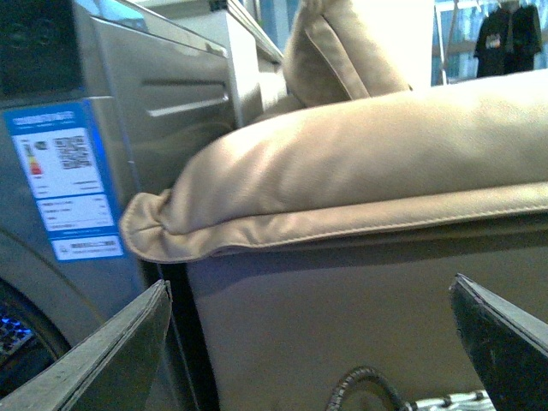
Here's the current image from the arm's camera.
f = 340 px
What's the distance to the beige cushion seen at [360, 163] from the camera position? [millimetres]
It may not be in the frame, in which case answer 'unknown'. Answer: 281 mm
